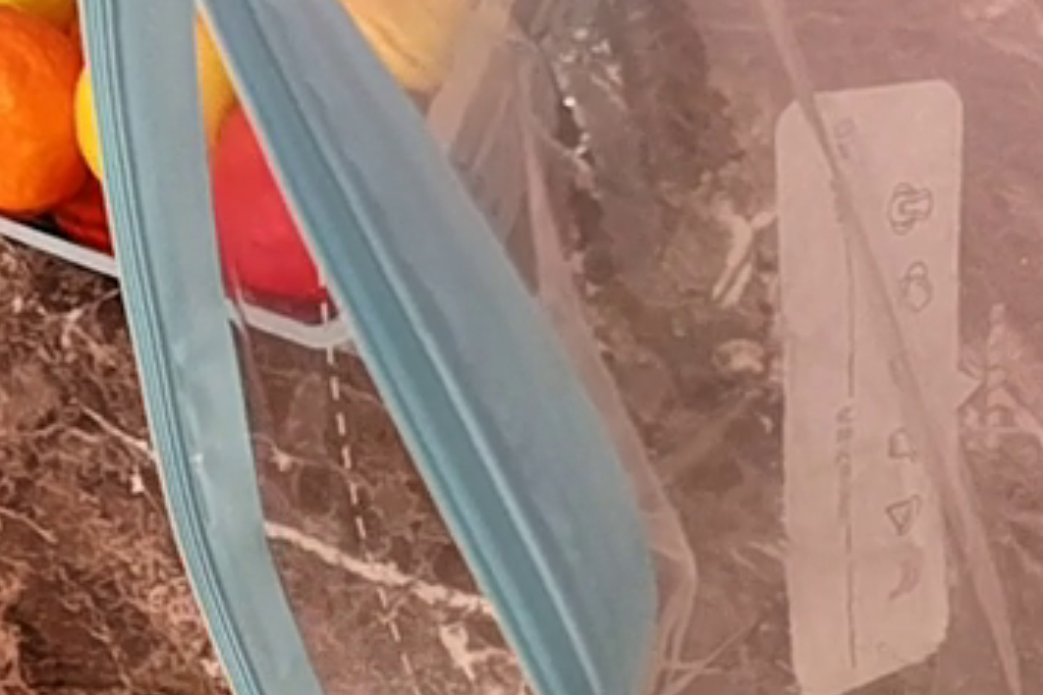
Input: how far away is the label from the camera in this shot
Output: 29.7 centimetres
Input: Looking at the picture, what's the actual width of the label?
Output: 5.2 centimetres
